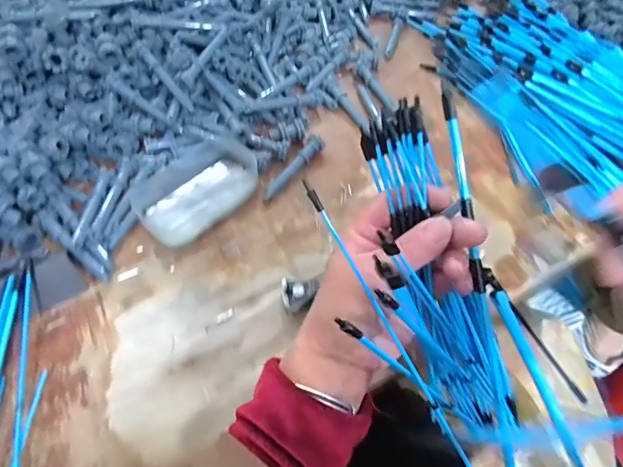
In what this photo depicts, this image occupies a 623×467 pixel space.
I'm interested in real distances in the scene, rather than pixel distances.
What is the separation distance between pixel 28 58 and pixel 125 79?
9.4cm

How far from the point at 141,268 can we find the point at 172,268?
0.027 meters

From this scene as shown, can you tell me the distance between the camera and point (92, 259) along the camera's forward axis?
1.291ft

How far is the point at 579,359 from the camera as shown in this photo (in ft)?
2.896

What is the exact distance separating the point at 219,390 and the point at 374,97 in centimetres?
37.5

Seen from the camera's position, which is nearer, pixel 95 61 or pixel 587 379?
pixel 95 61

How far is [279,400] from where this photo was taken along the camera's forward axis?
0.799 ft

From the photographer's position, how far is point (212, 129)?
469 mm

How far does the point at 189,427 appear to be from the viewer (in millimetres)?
321

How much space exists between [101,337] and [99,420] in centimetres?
6.7

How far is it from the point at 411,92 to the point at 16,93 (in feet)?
1.441

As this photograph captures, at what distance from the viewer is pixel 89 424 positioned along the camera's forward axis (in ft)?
1.061

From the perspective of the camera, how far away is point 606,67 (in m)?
0.522

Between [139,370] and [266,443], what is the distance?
0.501 feet

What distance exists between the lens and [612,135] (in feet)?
1.528

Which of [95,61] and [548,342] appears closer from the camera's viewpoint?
[95,61]

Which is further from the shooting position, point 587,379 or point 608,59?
point 587,379

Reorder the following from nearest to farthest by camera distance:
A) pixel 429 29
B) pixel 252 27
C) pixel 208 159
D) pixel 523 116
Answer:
pixel 208 159, pixel 523 116, pixel 252 27, pixel 429 29

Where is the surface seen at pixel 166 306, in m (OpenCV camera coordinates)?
(-0.125, 0.063, 0.380)

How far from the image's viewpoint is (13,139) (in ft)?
1.346

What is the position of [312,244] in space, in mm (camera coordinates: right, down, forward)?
(1, 10, 418)

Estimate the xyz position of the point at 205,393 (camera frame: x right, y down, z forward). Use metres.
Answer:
(-0.081, 0.123, 0.337)

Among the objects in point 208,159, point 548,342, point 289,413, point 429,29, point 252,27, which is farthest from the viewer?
point 548,342
